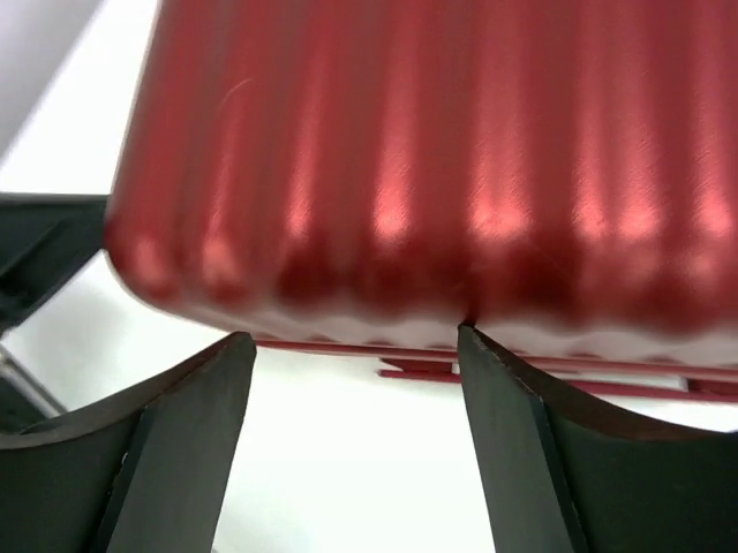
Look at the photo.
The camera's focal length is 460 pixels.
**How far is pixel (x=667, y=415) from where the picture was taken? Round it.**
Approx. 32 centimeters

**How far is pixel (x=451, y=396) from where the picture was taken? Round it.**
Approx. 36 centimeters

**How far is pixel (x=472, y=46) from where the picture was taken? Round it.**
Approx. 14 centimeters

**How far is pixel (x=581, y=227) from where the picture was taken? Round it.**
Approx. 13 centimeters

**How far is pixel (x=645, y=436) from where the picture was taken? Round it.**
Approx. 6 centimeters

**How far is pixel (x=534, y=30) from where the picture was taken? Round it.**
Approx. 14 centimeters

